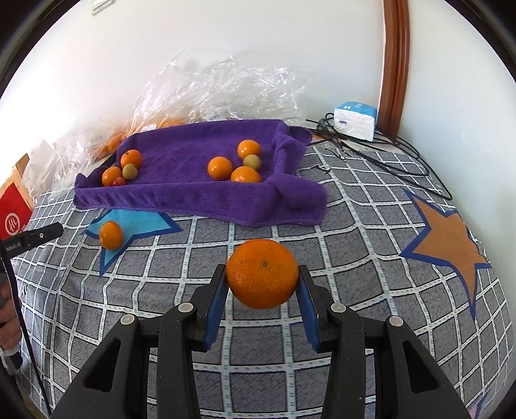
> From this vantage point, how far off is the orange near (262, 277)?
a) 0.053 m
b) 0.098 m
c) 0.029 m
b
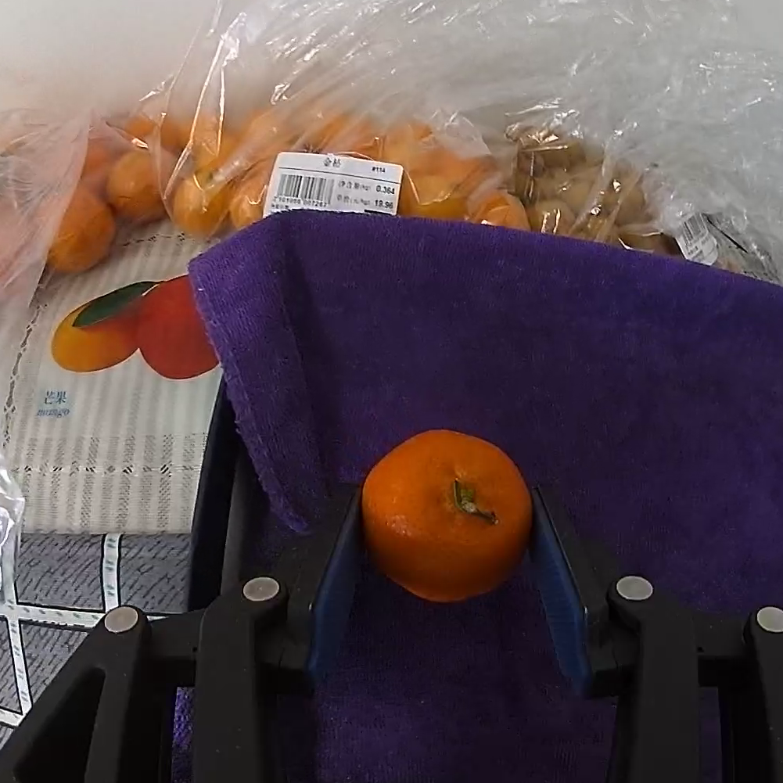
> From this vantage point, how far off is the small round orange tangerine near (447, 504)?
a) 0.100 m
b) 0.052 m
a
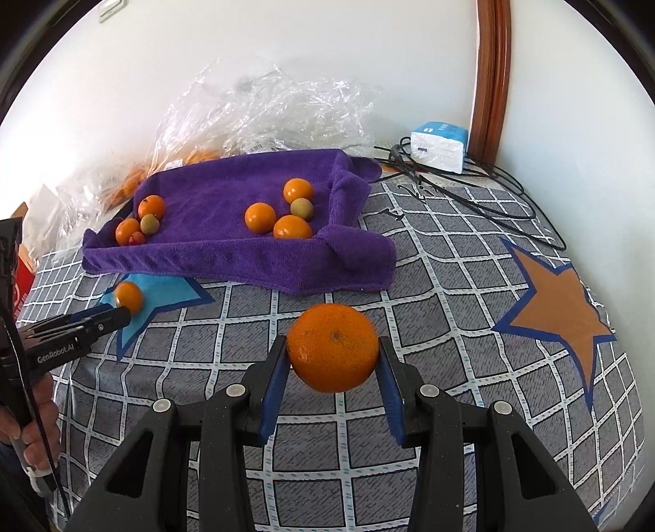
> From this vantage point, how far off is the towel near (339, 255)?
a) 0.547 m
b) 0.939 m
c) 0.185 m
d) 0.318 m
c
